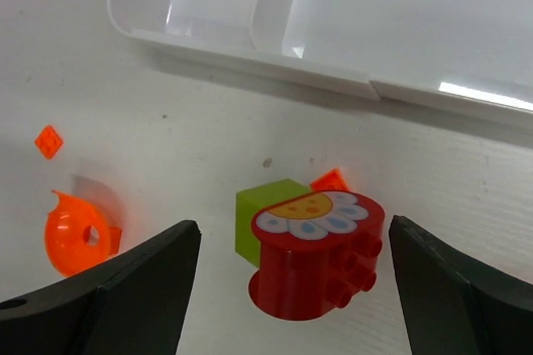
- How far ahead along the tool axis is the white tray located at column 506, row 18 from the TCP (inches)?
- 3.4 inches more.
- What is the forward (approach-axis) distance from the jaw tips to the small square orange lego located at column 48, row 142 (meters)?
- Approx. 0.101 meters.
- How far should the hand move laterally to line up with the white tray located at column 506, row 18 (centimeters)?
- 9.4 centimeters right, more or less.
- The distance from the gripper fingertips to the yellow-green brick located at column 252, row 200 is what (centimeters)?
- About 3.4 centimeters.
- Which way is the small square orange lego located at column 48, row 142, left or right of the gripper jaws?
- Going by the photo, left.
